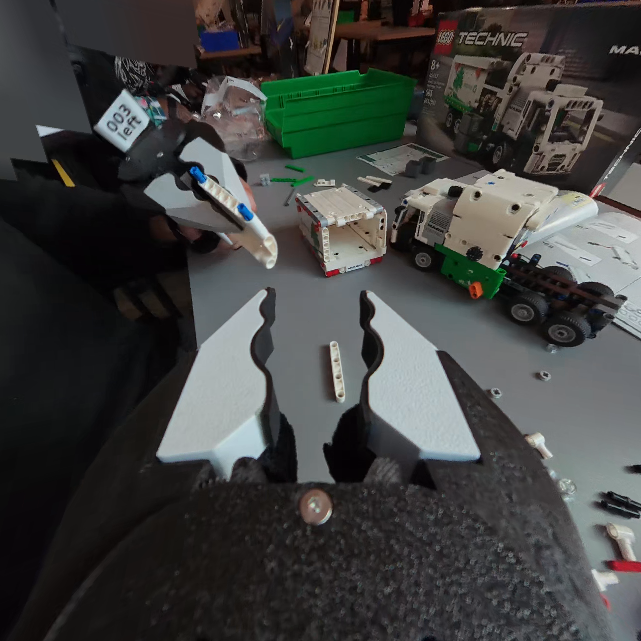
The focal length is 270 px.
Which object has the greater depth, the spot at pixel [310, 91] or the spot at pixel [315, 226]? Use a full sentence.

Ranking the spot at pixel [310, 91] and the spot at pixel [315, 226] by depth, the farther comes out as the spot at pixel [310, 91].

Which one is farther, camera-wise: the spot at pixel [108, 126] or the spot at pixel [632, 59]? Use a full sentence.

Between the spot at pixel [108, 126] and the spot at pixel [632, 59], the more distant from the lens is the spot at pixel [632, 59].

Compute the norm of the vector from the spot at pixel [632, 59] to the spot at pixel [634, 303]. Use a full sentence.

As the crow flies, the spot at pixel [632, 59] to the spot at pixel [634, 303] is 276 millimetres.

Estimate the camera's range to the spot at pixel [634, 303]. Use a full sentence.

Looking through the camera, the spot at pixel [634, 303] is about 262 millimetres away.

Checking: how far is the spot at pixel [631, 20] from my camera right now? Use a full sentence.

The spot at pixel [631, 20] lies at roughly 289 millimetres from the camera.

how far away is the spot at pixel [85, 306] from the camera in this shot
Use a full sentence.

The camera is separated from the spot at pixel [85, 306] by 271 millimetres.

